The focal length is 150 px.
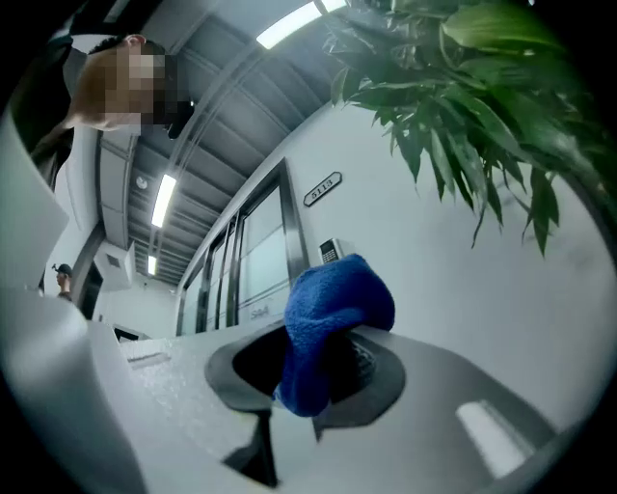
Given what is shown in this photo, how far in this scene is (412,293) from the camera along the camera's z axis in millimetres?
355

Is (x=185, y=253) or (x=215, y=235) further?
(x=185, y=253)

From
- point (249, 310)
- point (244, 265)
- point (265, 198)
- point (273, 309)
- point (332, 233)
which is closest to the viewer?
point (332, 233)

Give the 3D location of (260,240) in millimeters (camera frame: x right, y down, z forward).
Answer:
(-391, -37, 1127)

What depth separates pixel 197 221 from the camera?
244.8 cm

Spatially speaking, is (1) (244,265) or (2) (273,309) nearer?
(2) (273,309)

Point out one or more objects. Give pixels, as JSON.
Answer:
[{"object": "blue cloth", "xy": [333, 323]}]

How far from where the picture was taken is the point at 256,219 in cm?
134.3

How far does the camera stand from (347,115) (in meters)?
0.950

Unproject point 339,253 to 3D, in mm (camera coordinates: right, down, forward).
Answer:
(114, 30, 539)

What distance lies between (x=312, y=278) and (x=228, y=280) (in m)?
1.299

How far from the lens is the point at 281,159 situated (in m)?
1.447

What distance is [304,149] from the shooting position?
3.825ft

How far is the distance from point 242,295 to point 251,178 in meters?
1.744

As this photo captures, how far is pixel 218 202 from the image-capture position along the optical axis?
2.294 metres

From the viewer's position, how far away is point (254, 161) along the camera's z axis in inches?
75.67

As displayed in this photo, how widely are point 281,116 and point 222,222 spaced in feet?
5.808

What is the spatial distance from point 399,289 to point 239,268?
1218mm
